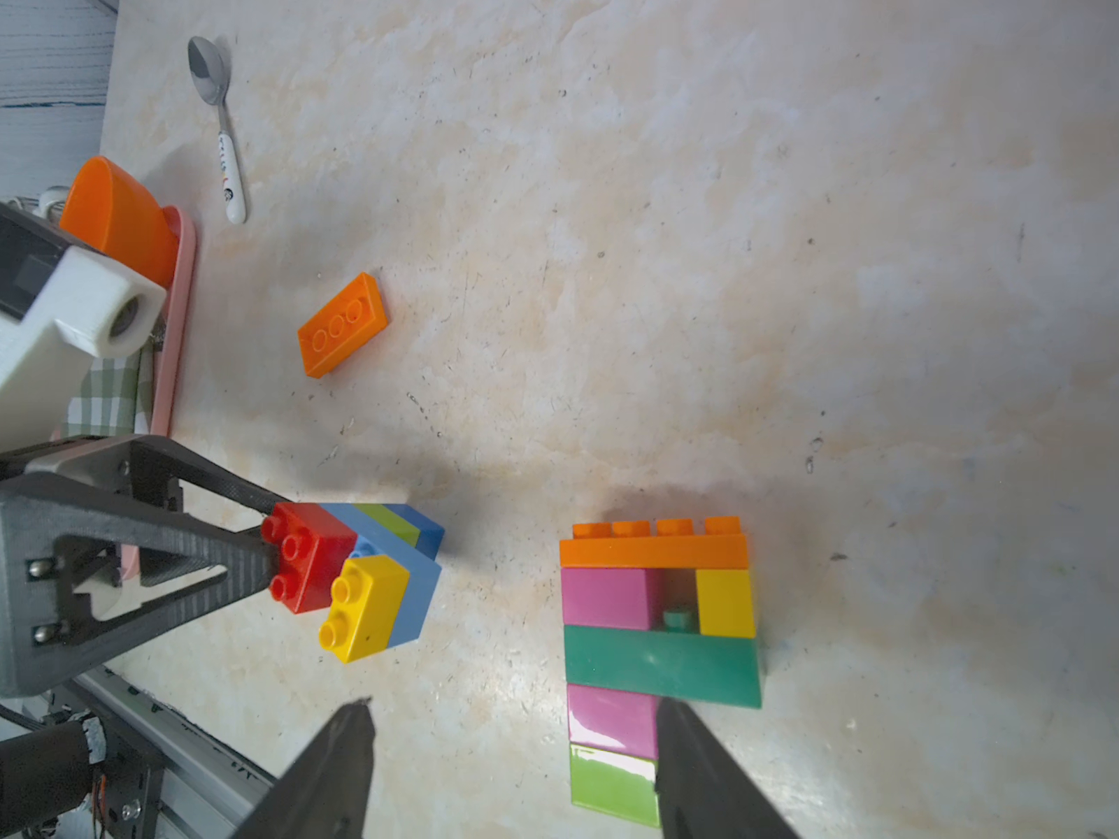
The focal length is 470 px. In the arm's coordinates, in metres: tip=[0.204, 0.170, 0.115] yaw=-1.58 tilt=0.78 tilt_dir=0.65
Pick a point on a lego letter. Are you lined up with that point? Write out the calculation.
Lego letter: at (659, 658)
Going straight down, the gripper lands at: (630, 636)
Gap right in the picture ≈ 0.010 m
Gap up in the picture ≈ -0.006 m
Picture right, in the arm's axes = (cos(yaw), sin(yaw)) = (cos(-1.58), sin(-1.58)) = (-0.009, -1.000)
Picture up, in the arm's axes = (-sin(yaw), cos(yaw)) = (1.000, -0.009)
Move = gap right × picture right + gap up × picture up = 0.010 × (-0.009, -1.000) + (-0.006) × (1.000, -0.009) = (-0.006, -0.010) m
New position = tip + move = (0.204, 0.170) + (-0.006, -0.010) = (0.198, 0.160) m
Length of the move = √((-0.006)² + (-0.010)²) = 0.012 m
Lined up (within 0.02 m)? 0.012 < 0.02, so yes
